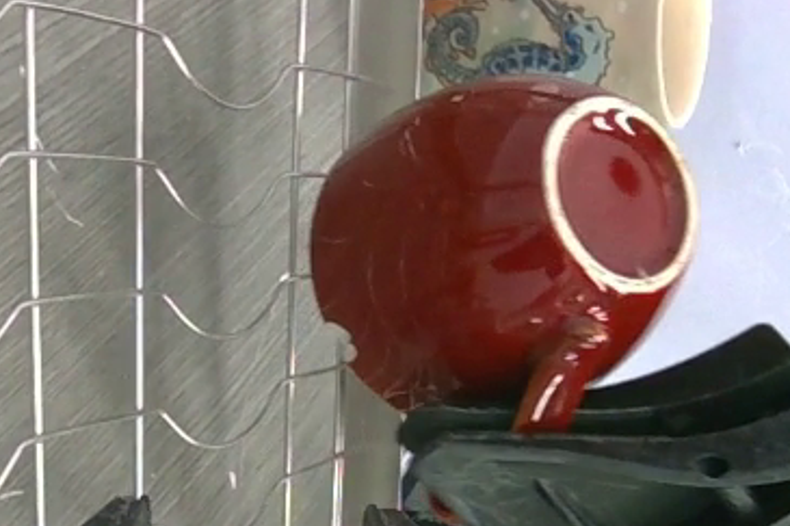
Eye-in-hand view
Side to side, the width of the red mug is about 10.8cm.
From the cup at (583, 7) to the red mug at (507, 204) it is 20.6cm.
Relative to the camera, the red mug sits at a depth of 25.5cm.
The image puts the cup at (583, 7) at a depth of 40.7cm.
